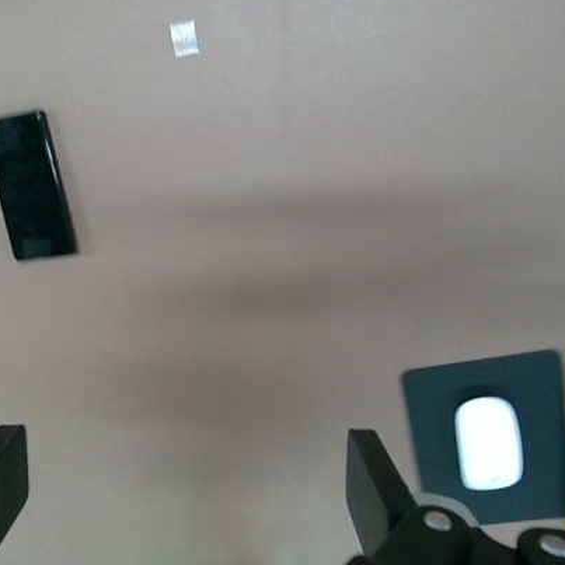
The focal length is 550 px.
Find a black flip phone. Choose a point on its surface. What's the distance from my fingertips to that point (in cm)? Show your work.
Where the fingertips would meet: pixel (188, 440), depth: about 16.4 cm
Black flip phone: pixel (17, 140), depth: about 56.9 cm
Forward = object depth - fingertip depth = 56.9 - 16.4 = 40.5 cm
Right of the fingertips: about -20.6 cm
Down from the fingertips: about -16.1 cm
Total distance = sqrt(forward^2 + right^2 + down^2) = sqrt(40.5^2 + (-20.6)^2 + (-16.1)^2) = 48.2 cm
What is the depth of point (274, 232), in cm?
56.2
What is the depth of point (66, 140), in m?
0.569
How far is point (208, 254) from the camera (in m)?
0.578
